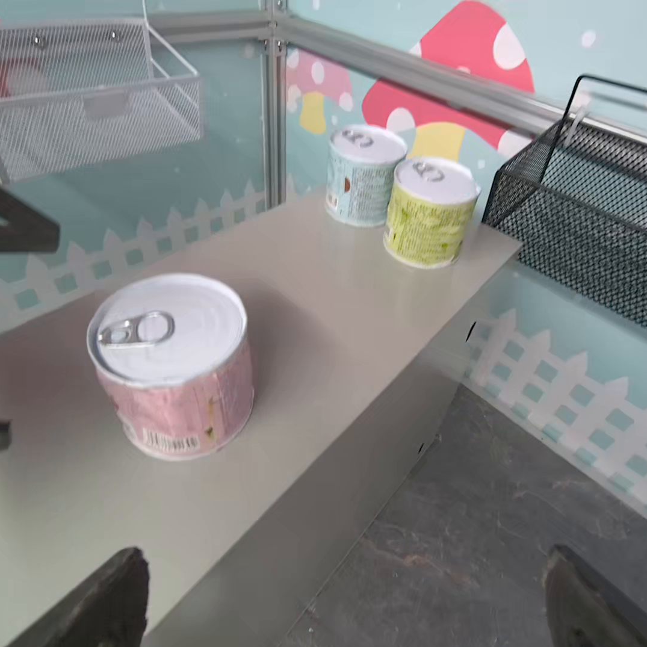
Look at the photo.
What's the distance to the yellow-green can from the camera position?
33.4 cm
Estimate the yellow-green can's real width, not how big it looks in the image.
7.1 cm
